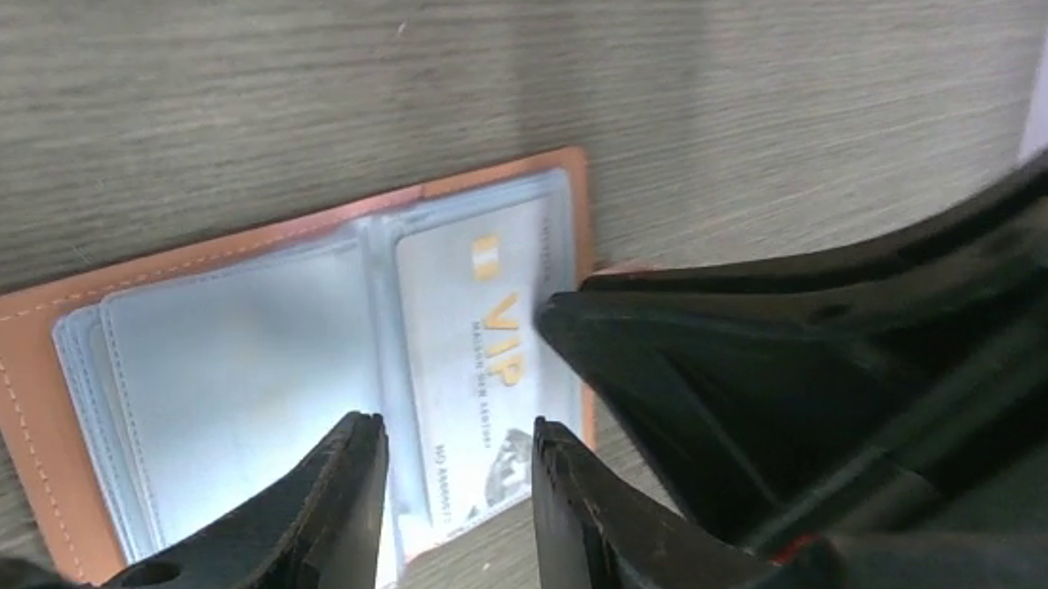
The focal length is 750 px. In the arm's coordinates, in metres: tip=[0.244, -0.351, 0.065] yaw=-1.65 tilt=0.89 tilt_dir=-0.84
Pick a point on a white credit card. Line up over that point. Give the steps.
White credit card: at (477, 275)
Where the gripper would land: (339, 378)
Gap right in the image ≈ 0.044 m
Gap up in the image ≈ 0.021 m
Image right, in the arm's axes = (cos(yaw), sin(yaw)) = (cos(-1.65), sin(-1.65)) = (-0.079, -0.997)
Image up, in the arm's axes = (-sin(yaw), cos(yaw)) = (0.997, -0.079)
Move = gap right * image right + gap up * image up = 0.044 * (-0.079, -0.997) + 0.021 * (0.997, -0.079) = (0.017, -0.046) m
New position = tip + move = (0.244, -0.351) + (0.017, -0.046) = (0.261, -0.397) m
Length of the move = sqrt(0.017^2 + (-0.046)^2) = 0.049 m
Lined up already (within 0.02 m)? 0.049 >= 0.02, so no
